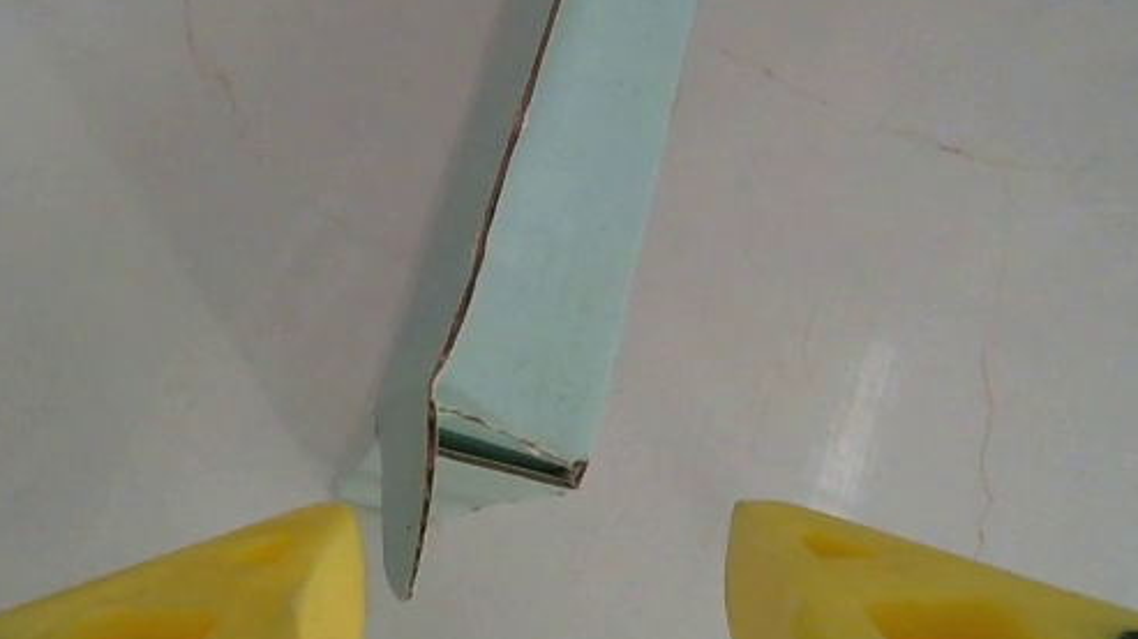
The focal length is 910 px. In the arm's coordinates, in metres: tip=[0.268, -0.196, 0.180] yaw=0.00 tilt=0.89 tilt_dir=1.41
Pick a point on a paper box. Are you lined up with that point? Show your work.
Paper box: at (578, 190)
Going straight down, the gripper lands at: (429, 594)
Gap right in the image ~ 0.012 m
Gap up in the image ~ 0.057 m
Image right, in the arm's axes = (cos(yaw), sin(yaw)) = (cos(0.00), sin(0.00)) = (1.000, 0.000)
Image up, in the arm's axes = (-sin(yaw), cos(yaw)) = (0.000, 1.000)
Move = gap right * image right + gap up * image up = 0.012 * (1.000, 0.000) + 0.057 * (0.000, 1.000) = (0.012, 0.057) m
New position = tip + move = (0.268, -0.196) + (0.012, 0.057) = (0.280, -0.139) m
Distance to move = sqrt(0.012**2 + 0.057**2) = 0.058 m
Lined up (within 0.02 m)? 0.058 >= 0.02, so no
